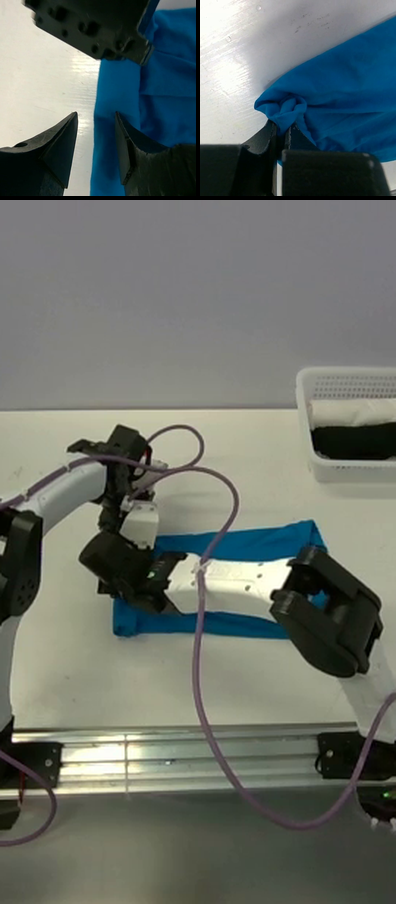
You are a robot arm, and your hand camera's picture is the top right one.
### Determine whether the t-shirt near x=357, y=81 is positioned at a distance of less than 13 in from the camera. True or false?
true

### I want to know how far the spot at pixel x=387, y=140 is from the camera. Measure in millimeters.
202 mm

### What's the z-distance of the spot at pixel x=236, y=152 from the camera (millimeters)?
33 mm

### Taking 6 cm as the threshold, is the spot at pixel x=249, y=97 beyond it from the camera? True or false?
true

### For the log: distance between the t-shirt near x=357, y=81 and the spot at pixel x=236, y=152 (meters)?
0.131 m

